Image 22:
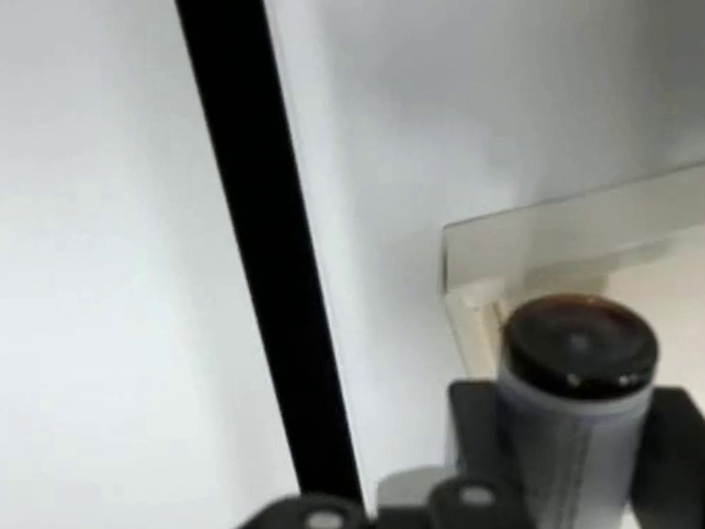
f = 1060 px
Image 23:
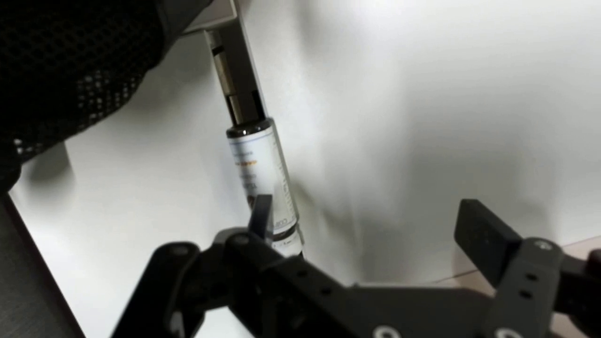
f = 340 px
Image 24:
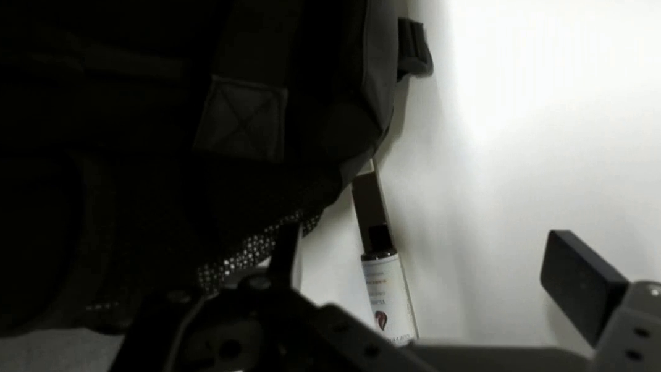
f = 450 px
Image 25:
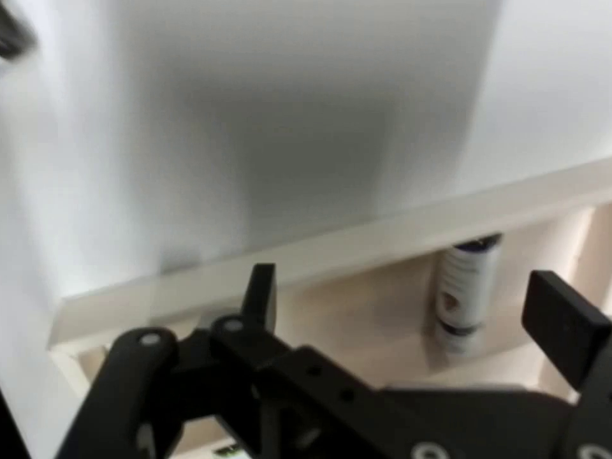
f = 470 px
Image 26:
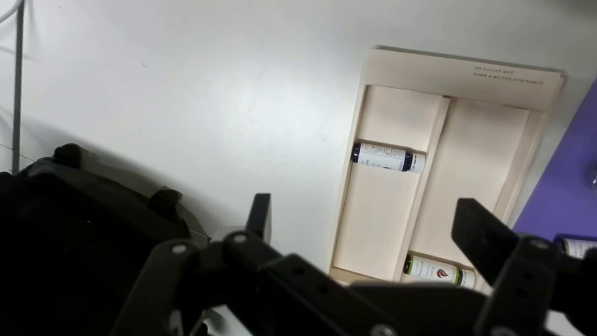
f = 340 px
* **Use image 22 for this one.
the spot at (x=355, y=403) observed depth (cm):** 28.7
